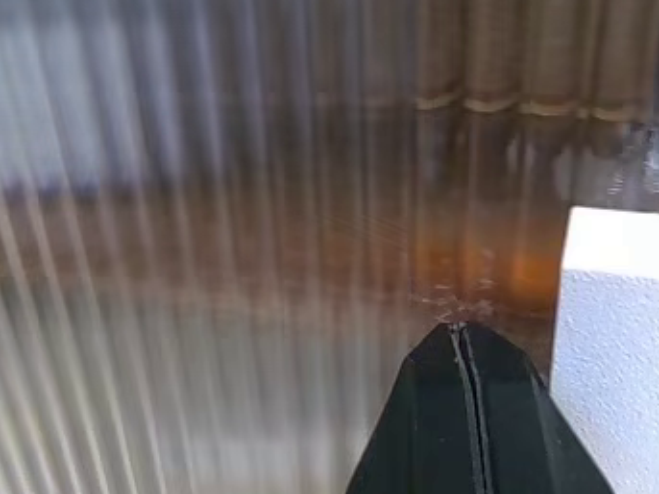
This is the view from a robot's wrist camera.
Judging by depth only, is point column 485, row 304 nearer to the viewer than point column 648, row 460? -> no
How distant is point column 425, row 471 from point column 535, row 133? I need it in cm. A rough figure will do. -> about 5 cm
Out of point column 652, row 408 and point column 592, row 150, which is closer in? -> point column 652, row 408
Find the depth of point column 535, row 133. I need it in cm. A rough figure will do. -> about 11 cm
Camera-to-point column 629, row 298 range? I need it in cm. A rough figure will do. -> about 8 cm
